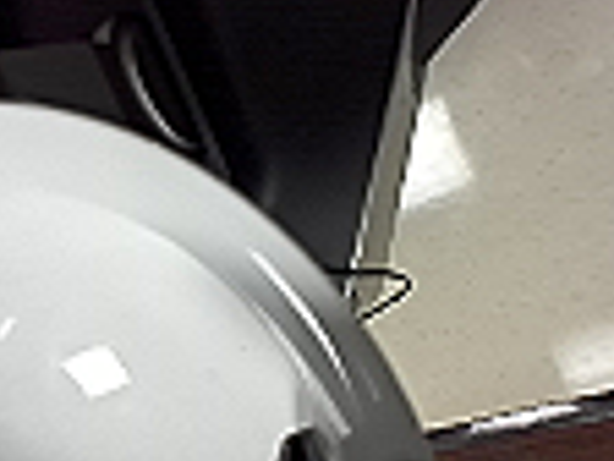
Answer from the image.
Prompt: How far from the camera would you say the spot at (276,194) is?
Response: Around 15.9 inches

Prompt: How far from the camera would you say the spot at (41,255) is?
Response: Around 5.1 inches

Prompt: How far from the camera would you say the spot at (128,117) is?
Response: Around 13.1 inches

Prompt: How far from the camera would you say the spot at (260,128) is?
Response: Around 15.8 inches

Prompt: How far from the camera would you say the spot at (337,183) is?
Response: Around 15.4 inches

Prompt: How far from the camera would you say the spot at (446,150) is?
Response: Around 27.2 inches

